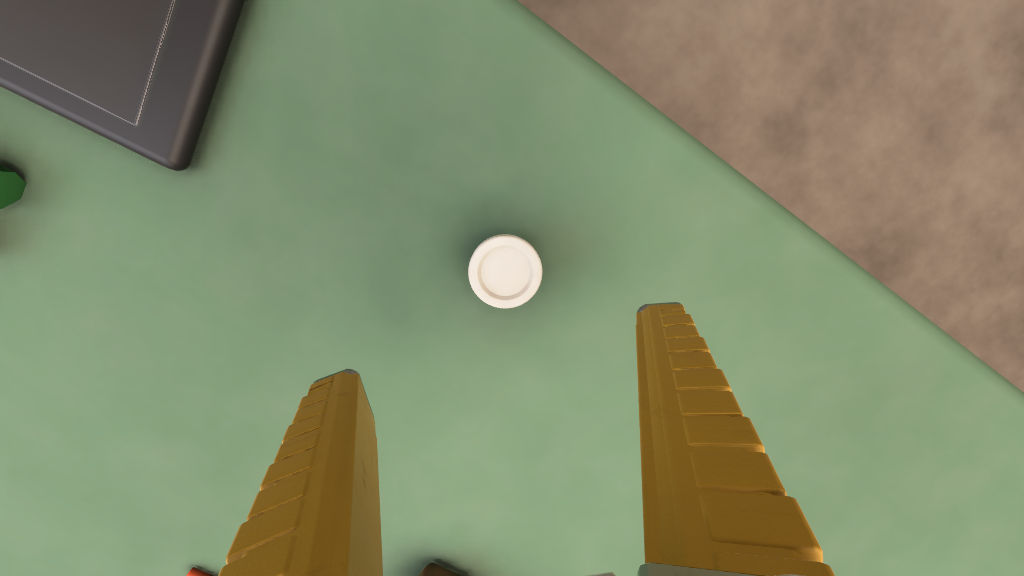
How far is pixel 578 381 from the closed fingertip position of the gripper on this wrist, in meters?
0.107

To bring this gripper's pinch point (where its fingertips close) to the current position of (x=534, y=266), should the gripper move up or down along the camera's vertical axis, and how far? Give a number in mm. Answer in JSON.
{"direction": "up", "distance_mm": 46}

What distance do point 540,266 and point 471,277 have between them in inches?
1.49

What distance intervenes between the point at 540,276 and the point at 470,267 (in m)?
0.038

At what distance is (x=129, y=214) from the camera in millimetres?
219

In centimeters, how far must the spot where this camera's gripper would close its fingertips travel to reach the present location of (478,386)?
9.5

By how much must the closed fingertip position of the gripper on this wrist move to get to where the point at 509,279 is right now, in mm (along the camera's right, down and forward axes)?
(3, -39, 37)

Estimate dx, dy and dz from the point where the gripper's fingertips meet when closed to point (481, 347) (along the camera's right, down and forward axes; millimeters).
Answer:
(-16, 5, 81)

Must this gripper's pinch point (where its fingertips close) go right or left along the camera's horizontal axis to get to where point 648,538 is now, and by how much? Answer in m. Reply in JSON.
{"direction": "right", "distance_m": 0.026}

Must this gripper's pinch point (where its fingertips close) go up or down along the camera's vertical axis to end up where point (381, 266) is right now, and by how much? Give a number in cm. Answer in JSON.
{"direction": "up", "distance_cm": 4.8}

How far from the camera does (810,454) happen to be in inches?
10.82

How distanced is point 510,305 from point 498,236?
0.126 feet

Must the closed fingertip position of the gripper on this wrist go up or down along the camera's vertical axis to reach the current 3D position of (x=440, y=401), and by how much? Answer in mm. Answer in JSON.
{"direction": "down", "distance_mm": 44}

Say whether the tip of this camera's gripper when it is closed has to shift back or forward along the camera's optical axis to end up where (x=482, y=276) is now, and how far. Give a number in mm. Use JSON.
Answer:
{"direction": "forward", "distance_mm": 36}

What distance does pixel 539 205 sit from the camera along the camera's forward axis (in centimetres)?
22.6

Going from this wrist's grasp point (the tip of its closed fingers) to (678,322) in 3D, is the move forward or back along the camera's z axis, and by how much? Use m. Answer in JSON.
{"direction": "back", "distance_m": 0.034}

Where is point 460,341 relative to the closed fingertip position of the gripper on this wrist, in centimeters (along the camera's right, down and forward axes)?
(-3.0, 0.1, 8.0)

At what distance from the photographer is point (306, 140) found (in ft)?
0.699

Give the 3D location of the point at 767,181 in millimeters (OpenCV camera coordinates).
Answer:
(664, -277, 959)

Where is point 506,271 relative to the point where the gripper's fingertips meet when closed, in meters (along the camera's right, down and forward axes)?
(0.001, -0.043, 0.036)
